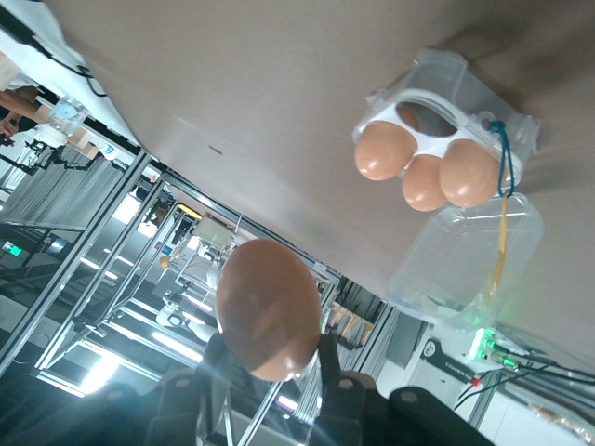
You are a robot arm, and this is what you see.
Confirm or deny: the egg located at (269, 308) is wider than 10 cm. Answer: no
The egg located at (269, 308) and the box located at (448, 76): which one is nearer to the camera? Answer: the egg
